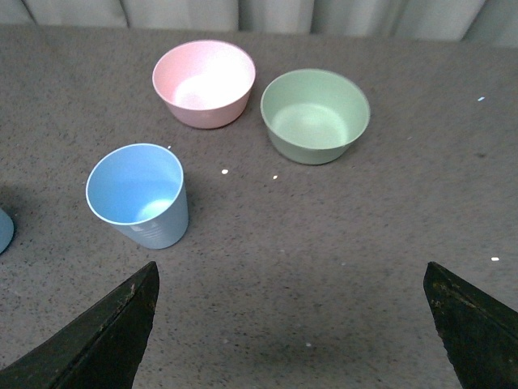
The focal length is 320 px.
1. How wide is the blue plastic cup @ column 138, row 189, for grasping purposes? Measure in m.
It's about 0.075 m across.
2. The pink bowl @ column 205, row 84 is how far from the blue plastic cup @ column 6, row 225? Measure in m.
Estimated: 0.273 m.
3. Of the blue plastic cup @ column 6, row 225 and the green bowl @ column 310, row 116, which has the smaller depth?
The blue plastic cup is nearer the lens.
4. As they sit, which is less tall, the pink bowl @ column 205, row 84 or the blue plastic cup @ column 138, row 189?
It's the pink bowl.
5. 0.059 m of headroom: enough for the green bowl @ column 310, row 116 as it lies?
yes
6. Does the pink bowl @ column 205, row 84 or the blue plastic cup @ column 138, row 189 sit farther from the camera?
The pink bowl is farther.
